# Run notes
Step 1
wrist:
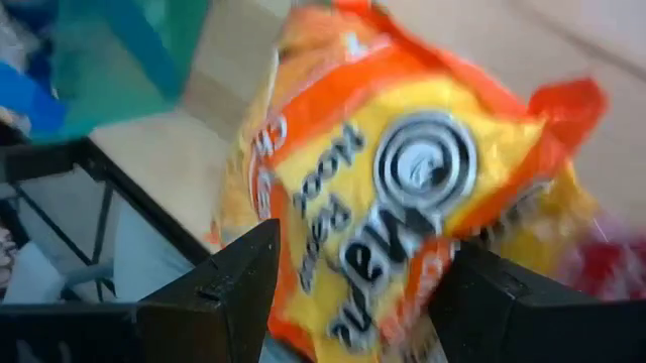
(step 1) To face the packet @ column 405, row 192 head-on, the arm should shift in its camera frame up.
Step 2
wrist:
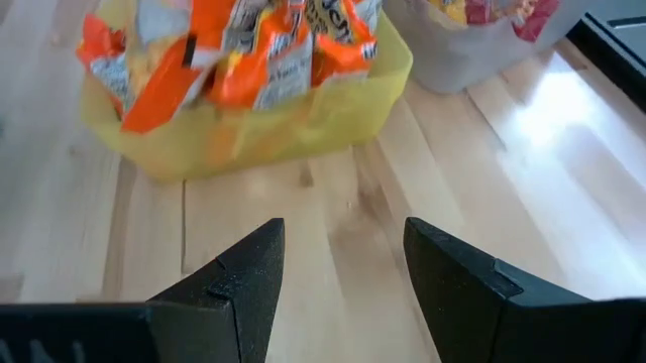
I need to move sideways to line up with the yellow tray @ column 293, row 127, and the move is three centimetres to the left.
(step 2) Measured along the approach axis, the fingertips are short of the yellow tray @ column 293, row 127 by eleven centimetres.
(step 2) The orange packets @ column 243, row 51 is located nine centimetres from the end effector's fingertips.
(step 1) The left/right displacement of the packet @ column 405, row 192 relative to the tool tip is one centimetre to the right.
